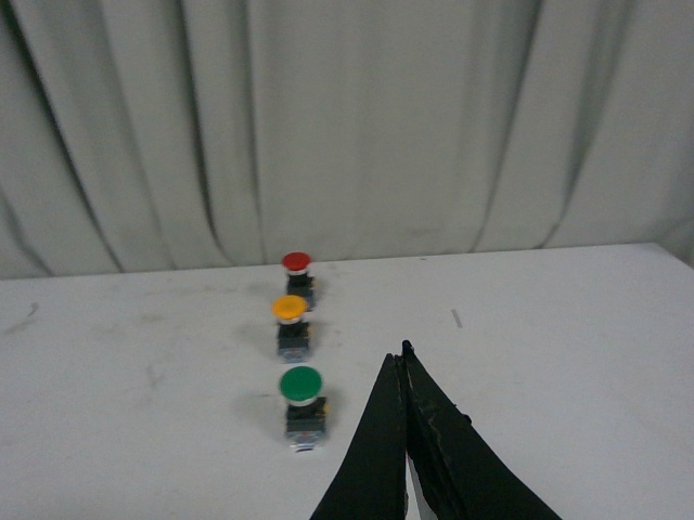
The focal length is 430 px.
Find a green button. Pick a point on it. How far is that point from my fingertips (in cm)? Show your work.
Where the fingertips would meet: pixel (381, 362), depth ≈ 10.0 cm
Green button: pixel (299, 384), depth ≈ 37.0 cm
Ahead = object depth − fingertip depth = 37.0 − 10.0 = 27.0 cm
Right of the fingertips ≈ -4.9 cm
Down from the fingertips ≈ 8.0 cm
Straight-line distance = √(ahead² + right² + down²) = √(27.0² + (-4.9)² + 8.0²) = 28.6 cm
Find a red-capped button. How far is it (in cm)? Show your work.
Position in the image: (297, 260)
Opposite edges: (282, 261), (310, 261)
Span in the image = 310 − 282 = 28 px
Real span ≈ 3.6 cm
Distance = focal length × real span / span in the image = 430 × 3.6 / 28 = 55.3 cm
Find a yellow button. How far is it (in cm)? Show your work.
Position in the image: (287, 308)
Opposite edges: (272, 307), (306, 307)
Span in the image = 306 − 272 = 34 px
Real span ≈ 3.7 cm
Distance = focal length × real span / span in the image = 430 × 3.7 / 34 = 46.8 cm
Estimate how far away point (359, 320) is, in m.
0.564
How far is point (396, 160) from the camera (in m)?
0.584
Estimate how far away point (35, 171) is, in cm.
55.9
